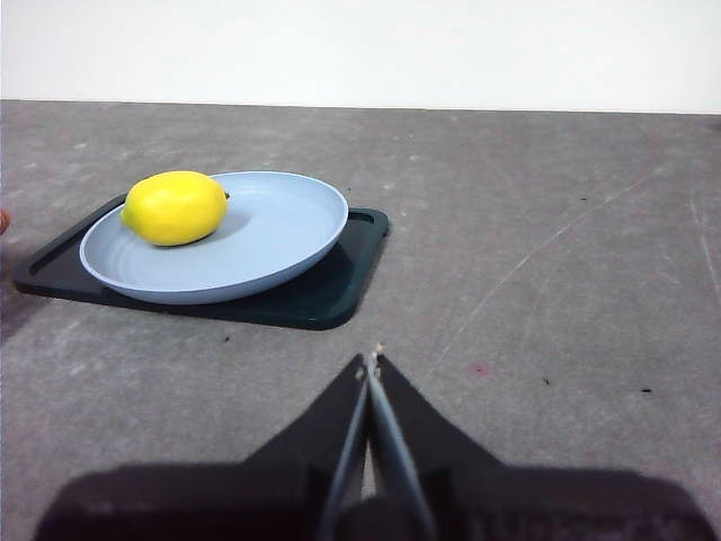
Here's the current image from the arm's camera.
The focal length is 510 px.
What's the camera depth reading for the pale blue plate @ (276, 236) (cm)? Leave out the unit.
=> 41.8
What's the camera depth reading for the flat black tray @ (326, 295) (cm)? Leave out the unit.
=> 35.6
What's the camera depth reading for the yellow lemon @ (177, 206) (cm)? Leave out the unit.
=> 38.4
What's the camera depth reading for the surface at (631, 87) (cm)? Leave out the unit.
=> 68.3
